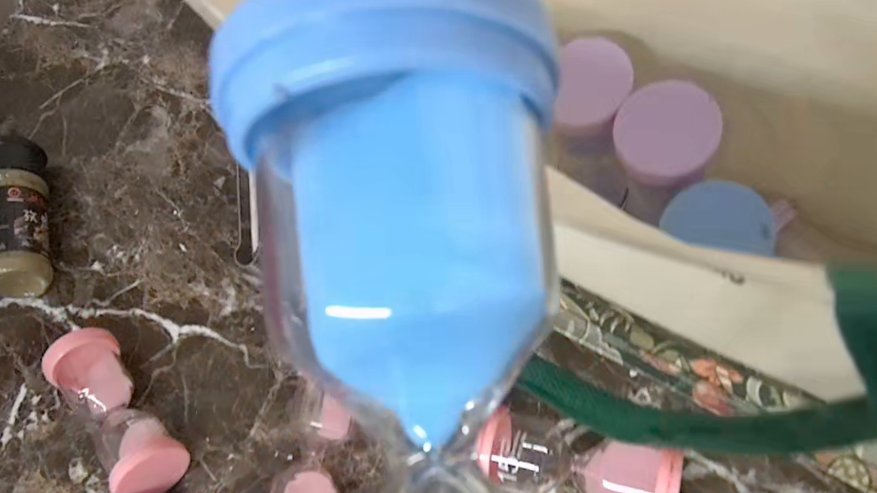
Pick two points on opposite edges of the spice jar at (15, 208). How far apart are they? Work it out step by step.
Physical size ≈ 11.3 cm
Endpoints: (12, 134), (20, 297)
Apparent size = √((20 - 12)² + (297 - 134)²) = 163 px
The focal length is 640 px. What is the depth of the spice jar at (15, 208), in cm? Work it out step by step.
Depth = focal length · physical size / apparent size = 640 · 11.3 / 163 = 44.4 cm
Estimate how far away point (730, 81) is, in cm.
29.9
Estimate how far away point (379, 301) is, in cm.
6.8
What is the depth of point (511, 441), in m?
0.331
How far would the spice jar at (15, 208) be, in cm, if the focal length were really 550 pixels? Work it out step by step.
Depth = focal length · physical size / apparent size = 550 · 11.3 / 163 = 38.1 cm
